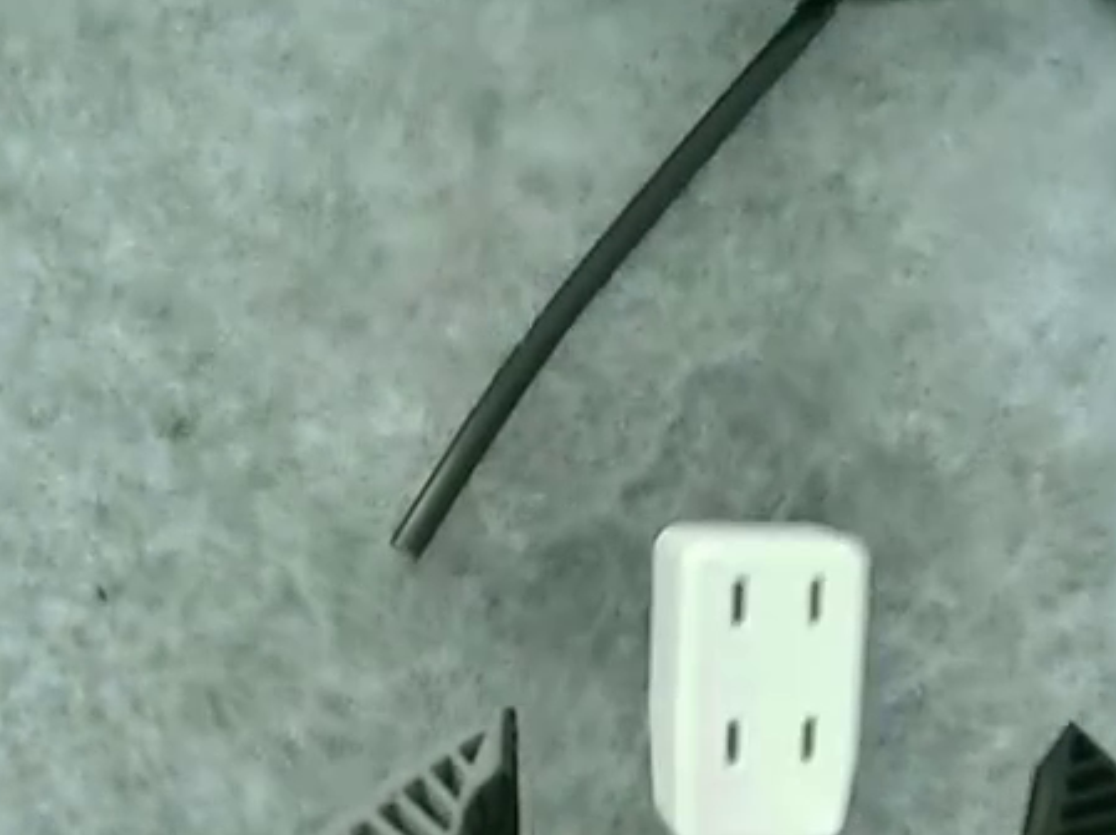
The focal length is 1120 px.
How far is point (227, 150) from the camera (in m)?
0.175
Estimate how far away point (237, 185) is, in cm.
17.6
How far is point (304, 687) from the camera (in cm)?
17.5
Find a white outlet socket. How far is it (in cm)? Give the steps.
Location: (754, 692)
Endpoints: (649, 685), (860, 691)
Span in pixels = sqrt((860 - 649)^2 + (691 - 685)^2) = 211 px
Real span ≈ 3.3 cm
Depth = focal length * real span / span in pixels = 1120 * 3.3 / 211 = 17.5 cm
